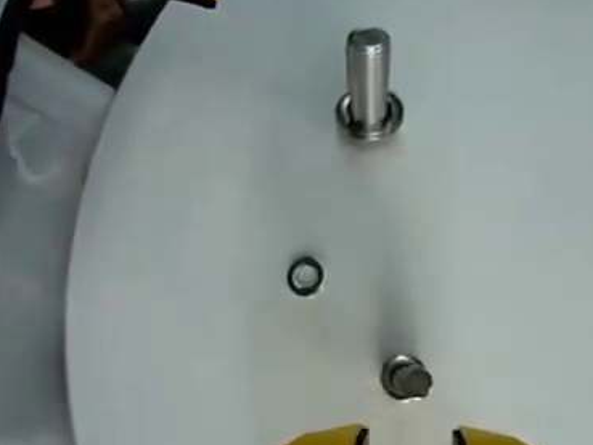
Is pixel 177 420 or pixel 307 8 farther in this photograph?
pixel 307 8

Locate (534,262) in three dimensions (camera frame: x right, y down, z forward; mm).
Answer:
(115, 17, 136)

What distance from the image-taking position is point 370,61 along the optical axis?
13.2cm

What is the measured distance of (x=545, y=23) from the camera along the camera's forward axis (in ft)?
0.707

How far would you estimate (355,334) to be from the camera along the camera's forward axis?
14.3 cm

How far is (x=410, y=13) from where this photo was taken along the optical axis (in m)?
0.236

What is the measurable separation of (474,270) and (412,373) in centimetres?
5.9

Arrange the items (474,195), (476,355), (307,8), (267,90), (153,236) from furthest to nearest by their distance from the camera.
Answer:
(307,8)
(267,90)
(153,236)
(474,195)
(476,355)

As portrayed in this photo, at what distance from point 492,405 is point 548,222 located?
100 millimetres

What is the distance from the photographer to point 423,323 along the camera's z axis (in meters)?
0.138

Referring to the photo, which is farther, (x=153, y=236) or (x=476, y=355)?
(x=153, y=236)

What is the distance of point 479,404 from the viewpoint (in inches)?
4.59

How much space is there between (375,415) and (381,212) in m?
0.096

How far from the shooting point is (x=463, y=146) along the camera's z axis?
6.74 inches

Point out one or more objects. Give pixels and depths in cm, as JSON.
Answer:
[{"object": "small bolt", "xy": [407, 376], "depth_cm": 12.0}]

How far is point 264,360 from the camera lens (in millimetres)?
148

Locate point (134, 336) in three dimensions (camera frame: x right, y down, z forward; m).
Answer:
(-0.095, 0.057, 0.170)

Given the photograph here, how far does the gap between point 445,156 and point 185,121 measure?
0.173 metres
